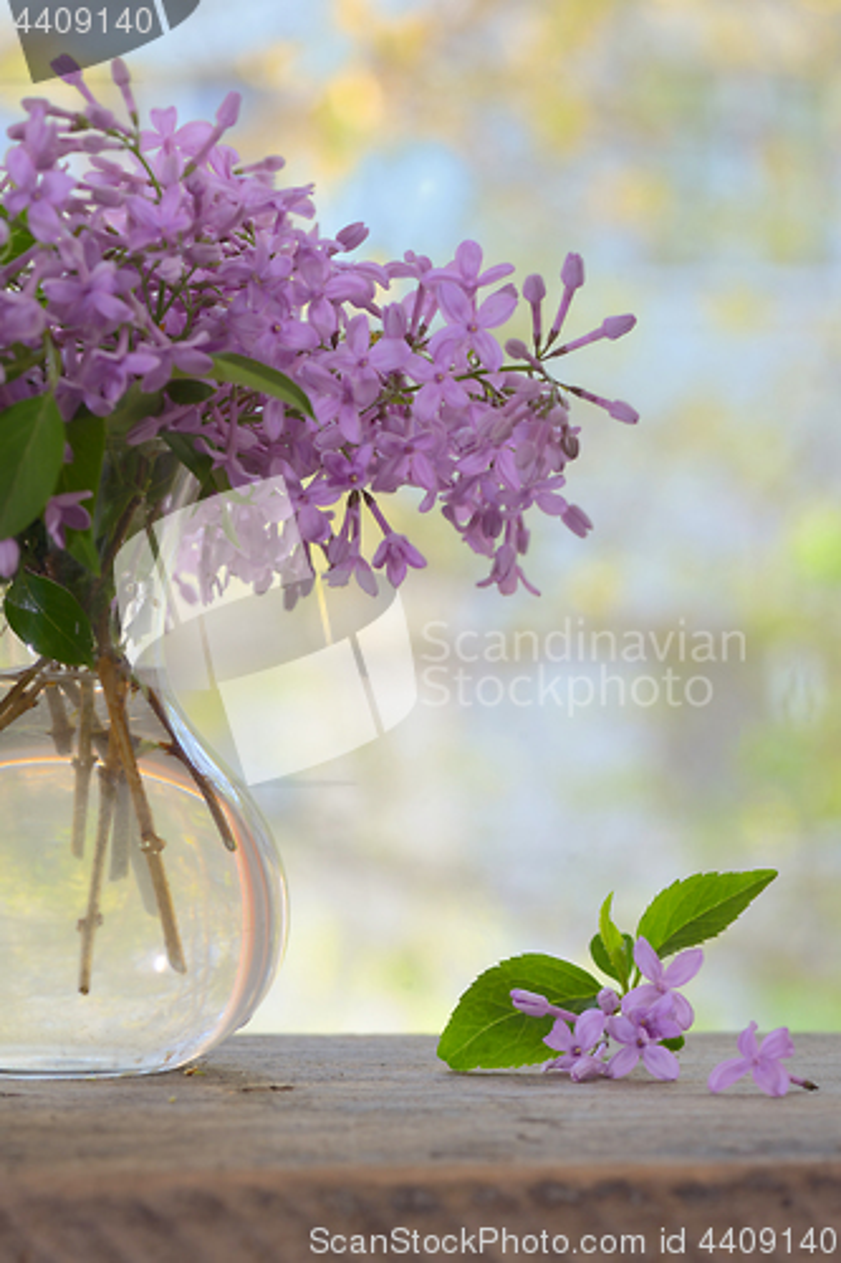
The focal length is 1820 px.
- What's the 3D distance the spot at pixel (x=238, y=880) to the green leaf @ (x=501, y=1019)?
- about 5.4 centimeters
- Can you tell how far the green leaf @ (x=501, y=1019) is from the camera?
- about 33.2 centimeters
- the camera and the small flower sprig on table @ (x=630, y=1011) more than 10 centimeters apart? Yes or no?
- yes
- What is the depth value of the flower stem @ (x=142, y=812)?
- about 32.3 centimeters
